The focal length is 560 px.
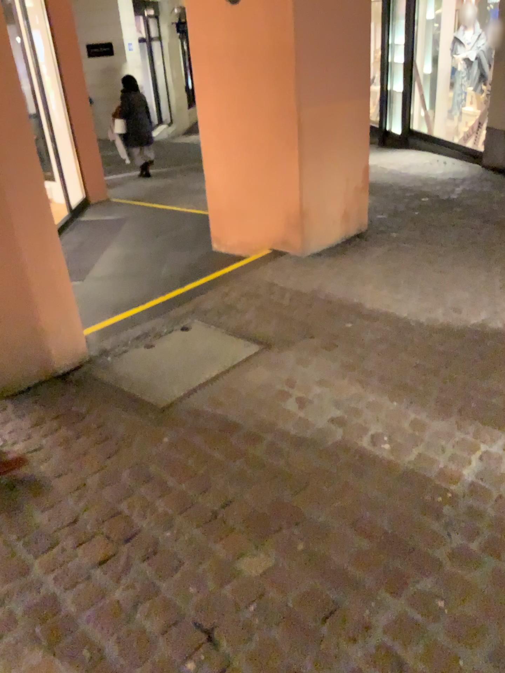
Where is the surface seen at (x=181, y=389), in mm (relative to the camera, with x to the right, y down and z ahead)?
(-322, 276, 2596)

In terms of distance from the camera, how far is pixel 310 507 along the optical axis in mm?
1874

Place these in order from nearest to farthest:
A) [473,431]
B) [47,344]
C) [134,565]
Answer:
[134,565], [473,431], [47,344]

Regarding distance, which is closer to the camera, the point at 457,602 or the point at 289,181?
the point at 457,602

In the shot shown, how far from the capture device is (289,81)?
3693mm

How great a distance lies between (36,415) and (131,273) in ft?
7.28

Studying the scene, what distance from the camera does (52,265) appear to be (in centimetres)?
257

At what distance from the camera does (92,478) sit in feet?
6.63

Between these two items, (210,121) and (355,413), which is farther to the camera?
(210,121)

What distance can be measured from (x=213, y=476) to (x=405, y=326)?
1.56 metres

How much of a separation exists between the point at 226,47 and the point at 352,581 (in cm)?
358

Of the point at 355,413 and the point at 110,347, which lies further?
the point at 110,347

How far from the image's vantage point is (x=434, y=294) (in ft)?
11.6

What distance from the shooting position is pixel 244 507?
6.17 ft

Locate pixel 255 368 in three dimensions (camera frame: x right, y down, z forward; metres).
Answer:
(0.02, 0.19, 2.75)

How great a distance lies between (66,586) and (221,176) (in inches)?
136

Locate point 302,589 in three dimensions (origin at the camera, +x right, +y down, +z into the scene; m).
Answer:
(0.14, 0.73, 1.58)

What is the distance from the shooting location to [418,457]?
82.7 inches

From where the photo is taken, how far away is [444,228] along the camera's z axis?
15.8 ft

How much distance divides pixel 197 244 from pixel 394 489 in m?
3.45

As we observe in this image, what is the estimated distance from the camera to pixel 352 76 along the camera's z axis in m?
4.19

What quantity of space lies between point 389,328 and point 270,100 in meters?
1.86

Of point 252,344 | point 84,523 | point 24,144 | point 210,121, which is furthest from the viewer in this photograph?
point 210,121
